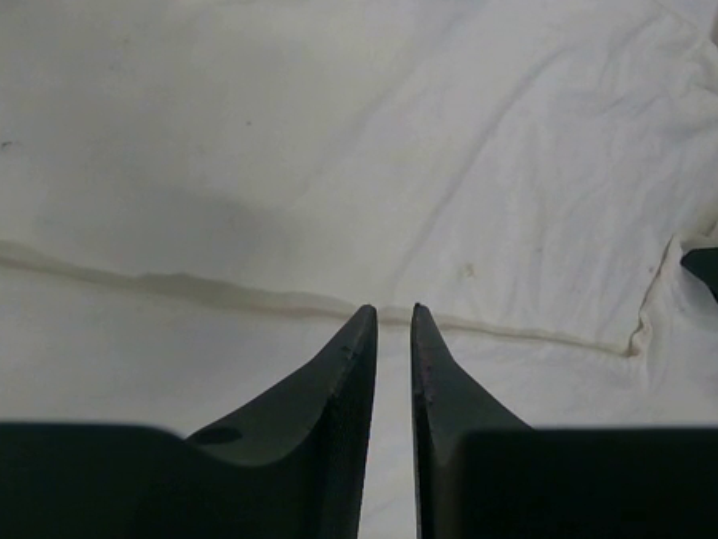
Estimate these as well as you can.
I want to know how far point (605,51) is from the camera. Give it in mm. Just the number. 303
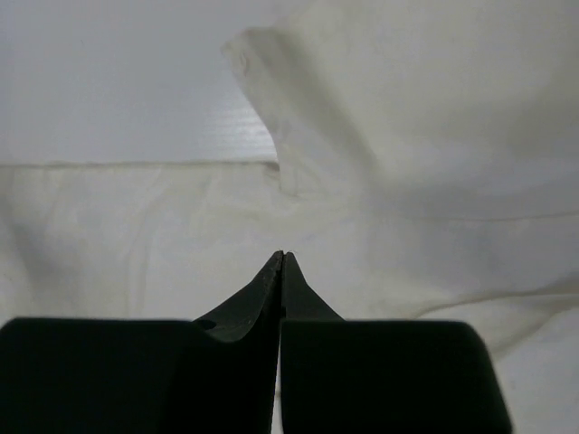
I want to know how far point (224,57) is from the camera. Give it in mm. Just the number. 226
